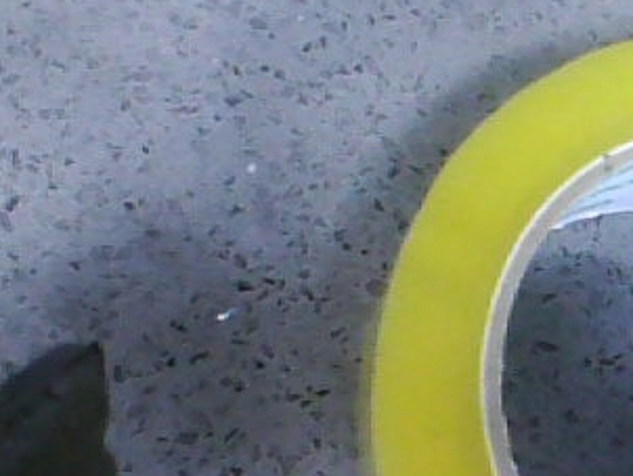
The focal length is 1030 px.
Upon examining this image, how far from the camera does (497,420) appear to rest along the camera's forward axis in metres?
0.145

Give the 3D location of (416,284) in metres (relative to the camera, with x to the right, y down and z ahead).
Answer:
(0.014, 0.007, 0.149)

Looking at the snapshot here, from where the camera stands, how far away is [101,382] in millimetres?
112

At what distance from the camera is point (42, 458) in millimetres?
95

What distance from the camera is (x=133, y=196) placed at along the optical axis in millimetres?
190

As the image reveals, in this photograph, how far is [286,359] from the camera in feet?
0.610

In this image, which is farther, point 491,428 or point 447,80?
point 447,80

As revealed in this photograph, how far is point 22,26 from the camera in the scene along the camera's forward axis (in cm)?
19.6

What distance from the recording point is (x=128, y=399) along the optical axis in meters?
0.184

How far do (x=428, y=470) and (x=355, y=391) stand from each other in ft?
0.140

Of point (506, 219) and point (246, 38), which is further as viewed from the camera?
point (246, 38)

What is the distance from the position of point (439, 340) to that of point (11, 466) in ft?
0.236

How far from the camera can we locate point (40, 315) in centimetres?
18.6

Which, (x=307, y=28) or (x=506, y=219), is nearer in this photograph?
(x=506, y=219)

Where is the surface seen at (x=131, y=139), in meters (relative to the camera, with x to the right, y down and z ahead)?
(-0.034, -0.018, 0.192)

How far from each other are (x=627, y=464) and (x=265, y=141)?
88 mm

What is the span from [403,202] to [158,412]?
0.057 meters

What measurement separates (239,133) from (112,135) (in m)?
0.023

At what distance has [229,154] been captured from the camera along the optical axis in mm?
192

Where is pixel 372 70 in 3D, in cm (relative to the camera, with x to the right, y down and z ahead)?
(1.1, -3.2, 19.7)

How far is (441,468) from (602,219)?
2.88 inches
